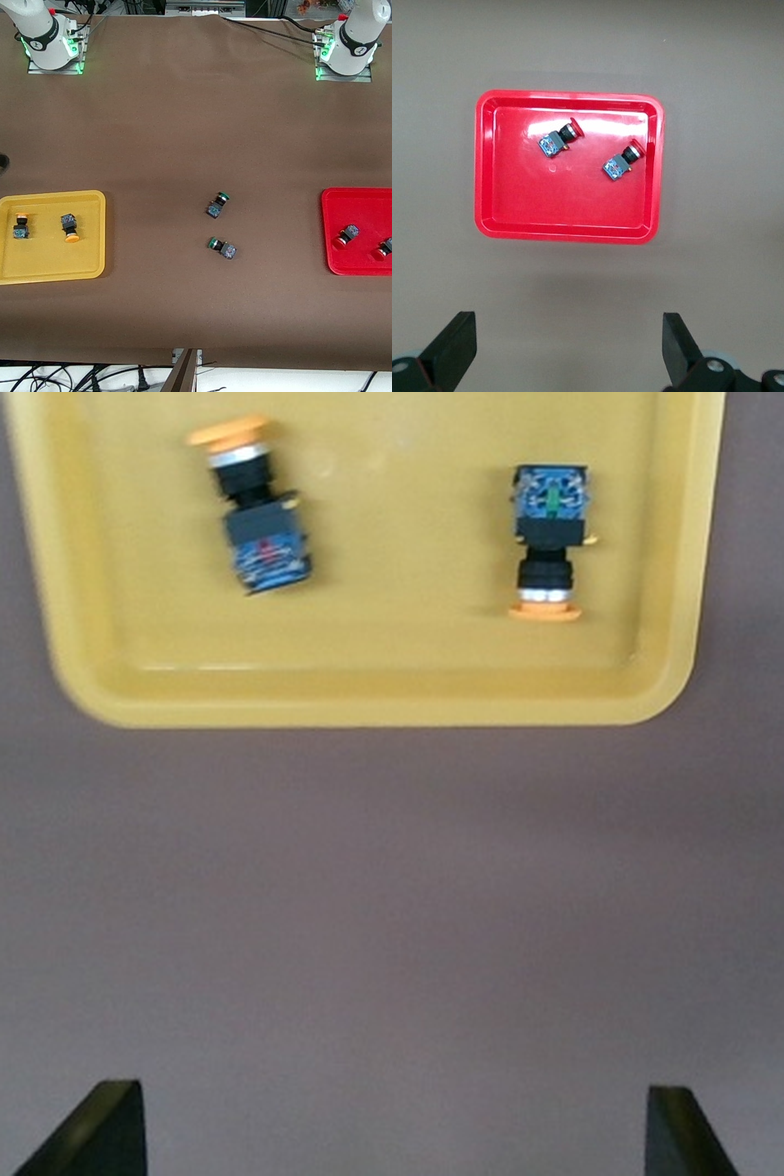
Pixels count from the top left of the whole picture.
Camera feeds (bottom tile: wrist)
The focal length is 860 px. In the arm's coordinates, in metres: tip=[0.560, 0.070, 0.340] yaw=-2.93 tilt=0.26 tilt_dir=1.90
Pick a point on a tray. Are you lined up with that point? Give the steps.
Tray: pixel (412, 394)
Where the gripper would land: (415, 685)
Offset right in the picture ≈ 0.003 m
Offset up in the picture ≈ 0.146 m
Picture right, in the arm's axes = (cos(yaw), sin(yaw)) = (cos(-2.93), sin(-2.93)) = (-0.978, -0.210)
Picture up, in the arm's axes = (-sin(yaw), cos(yaw)) = (0.210, -0.978)
Move = offset right · picture right + offset up · picture up = 0.003 · (-0.978, -0.210) + 0.146 · (0.210, -0.978) = (0.028, -0.143) m
New position = tip + move = (0.560, 0.070) + (0.028, -0.143) = (0.588, -0.073) m
Length of the move = √(0.028² + (-0.143)²) = 0.146 m
Lined up (within 0.02 m)? 0.146 ≥ 0.02, so no
